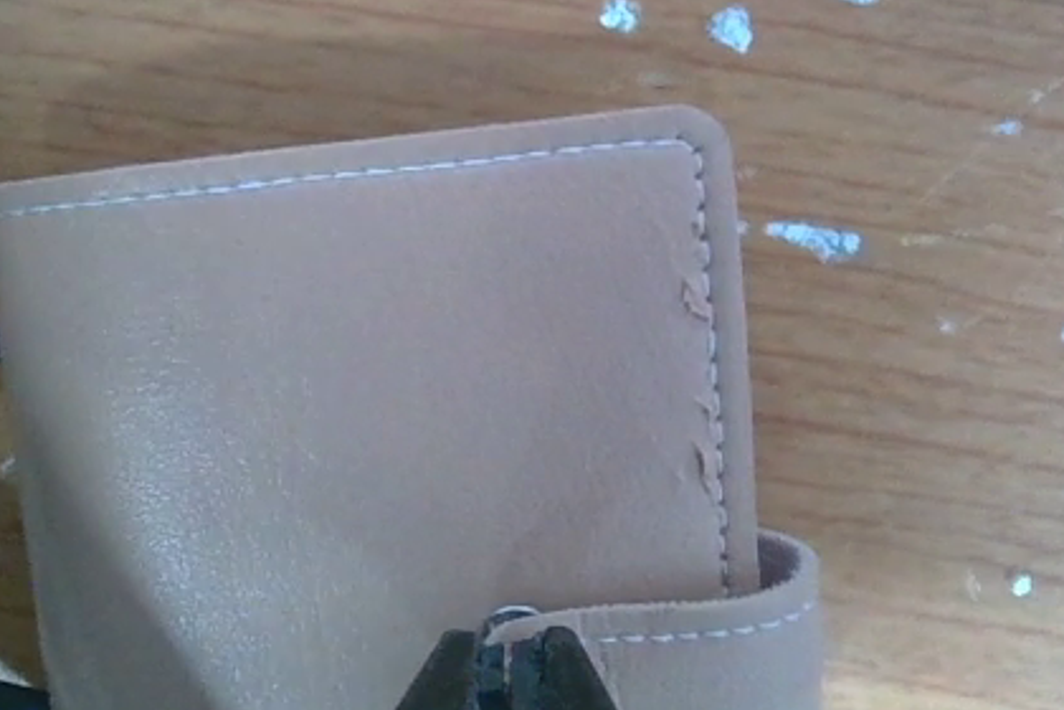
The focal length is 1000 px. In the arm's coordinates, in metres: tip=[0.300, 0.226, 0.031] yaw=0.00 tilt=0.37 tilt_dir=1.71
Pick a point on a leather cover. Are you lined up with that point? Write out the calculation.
Leather cover: pixel (355, 399)
Where the gripper would land: (529, 583)
Error right in the picture ~ -0.015 m
Error up in the picture ~ 0.026 m
Picture right, in the arm's axes = (cos(yaw), sin(yaw)) = (cos(0.00), sin(0.00)) = (1.000, 0.000)
Picture up, in the arm's axes = (-sin(yaw), cos(yaw)) = (0.000, 1.000)
Move = error right * picture right + error up * picture up = -0.015 * (1.000, 0.000) + 0.026 * (0.000, 1.000) = (-0.015, 0.026) m
Goal = tip + move = (0.300, 0.226) + (-0.015, 0.026) = (0.285, 0.252) m
Distance to move = sqrt((-0.015)**2 + 0.026**2) = 0.030 m
Lined up (within 0.02 m)? 0.030 >= 0.02, so no
